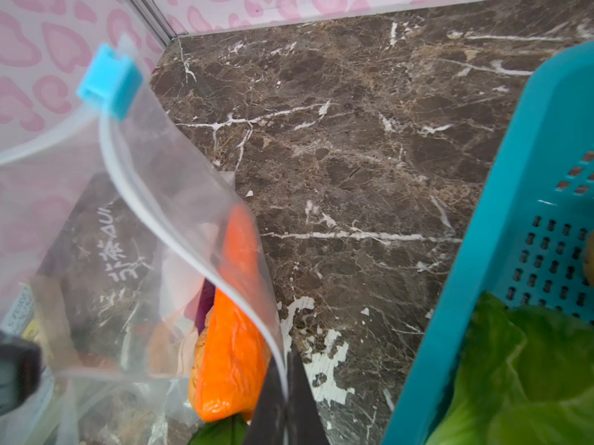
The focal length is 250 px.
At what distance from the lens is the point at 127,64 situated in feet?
0.222

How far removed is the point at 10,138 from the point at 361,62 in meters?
0.589

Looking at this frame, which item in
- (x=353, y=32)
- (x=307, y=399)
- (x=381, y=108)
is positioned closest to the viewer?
(x=307, y=399)

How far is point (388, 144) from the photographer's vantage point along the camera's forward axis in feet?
0.929

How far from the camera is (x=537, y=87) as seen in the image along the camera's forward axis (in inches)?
5.80

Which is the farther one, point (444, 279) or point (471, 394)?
point (444, 279)

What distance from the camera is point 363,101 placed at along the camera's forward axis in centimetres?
31.5

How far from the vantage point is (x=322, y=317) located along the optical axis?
244mm

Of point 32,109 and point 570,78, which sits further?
point 32,109

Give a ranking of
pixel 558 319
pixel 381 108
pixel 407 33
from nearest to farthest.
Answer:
pixel 558 319
pixel 381 108
pixel 407 33

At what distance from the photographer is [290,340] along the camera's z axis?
24.6 cm

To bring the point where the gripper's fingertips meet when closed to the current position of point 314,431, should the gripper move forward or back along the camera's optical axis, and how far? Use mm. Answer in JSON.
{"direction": "back", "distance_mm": 35}

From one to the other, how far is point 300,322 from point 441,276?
0.438 ft

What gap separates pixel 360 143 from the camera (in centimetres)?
29.6

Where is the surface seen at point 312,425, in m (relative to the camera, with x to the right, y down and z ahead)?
(0.003, 0.046, 0.061)

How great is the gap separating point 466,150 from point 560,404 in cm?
22.1

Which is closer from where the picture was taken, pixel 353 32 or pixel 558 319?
pixel 558 319

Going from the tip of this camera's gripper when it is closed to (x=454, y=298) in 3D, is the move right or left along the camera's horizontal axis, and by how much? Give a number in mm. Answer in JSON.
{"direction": "right", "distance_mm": 82}

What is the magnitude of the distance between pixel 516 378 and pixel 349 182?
0.206 m

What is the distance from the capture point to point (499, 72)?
0.889 feet

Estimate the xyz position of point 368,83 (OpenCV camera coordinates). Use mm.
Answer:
(89, -164, 321)

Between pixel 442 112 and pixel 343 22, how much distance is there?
21.5cm

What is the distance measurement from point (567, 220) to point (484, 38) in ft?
0.679

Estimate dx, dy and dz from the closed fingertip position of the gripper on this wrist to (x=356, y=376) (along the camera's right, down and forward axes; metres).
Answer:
(0.057, 0.074, 0.124)

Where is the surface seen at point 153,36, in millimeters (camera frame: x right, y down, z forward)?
(-335, -406, 564)

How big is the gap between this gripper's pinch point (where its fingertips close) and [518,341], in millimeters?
108

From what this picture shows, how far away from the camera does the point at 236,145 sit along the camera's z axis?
362mm
